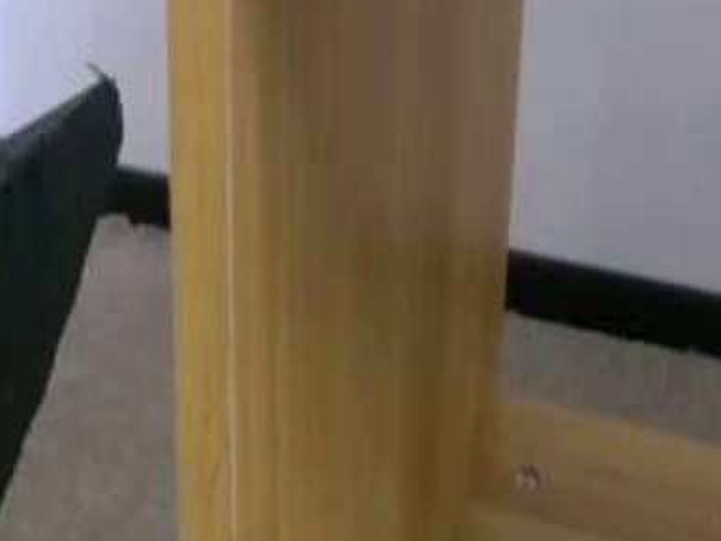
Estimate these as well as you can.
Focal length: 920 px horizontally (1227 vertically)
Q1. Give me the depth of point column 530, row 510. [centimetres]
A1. 57.2

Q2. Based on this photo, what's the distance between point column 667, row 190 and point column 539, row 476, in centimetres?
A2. 35.0

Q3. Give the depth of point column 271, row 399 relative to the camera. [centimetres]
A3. 30.5

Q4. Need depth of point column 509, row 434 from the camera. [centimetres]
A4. 61.4

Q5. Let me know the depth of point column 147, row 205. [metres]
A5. 1.055

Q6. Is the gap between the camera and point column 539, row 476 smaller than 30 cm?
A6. no

